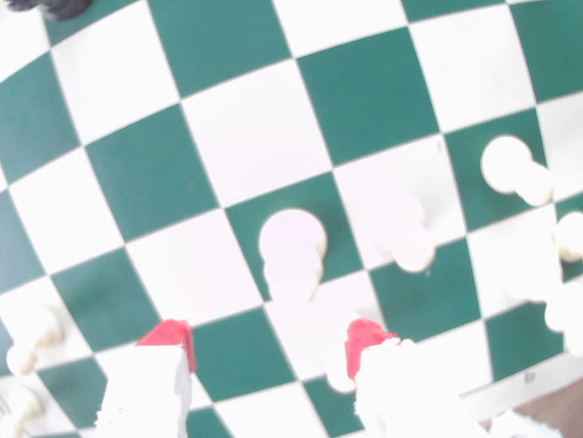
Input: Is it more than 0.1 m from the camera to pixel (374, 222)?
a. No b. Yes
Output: b
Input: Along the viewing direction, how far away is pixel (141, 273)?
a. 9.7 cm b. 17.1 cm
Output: b
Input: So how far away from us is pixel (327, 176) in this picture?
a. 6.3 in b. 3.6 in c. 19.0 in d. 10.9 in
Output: a
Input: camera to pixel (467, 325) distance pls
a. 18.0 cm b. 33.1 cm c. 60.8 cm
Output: a
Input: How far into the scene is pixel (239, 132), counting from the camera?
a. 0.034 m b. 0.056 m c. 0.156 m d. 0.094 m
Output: c
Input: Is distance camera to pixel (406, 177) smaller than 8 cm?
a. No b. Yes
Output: a
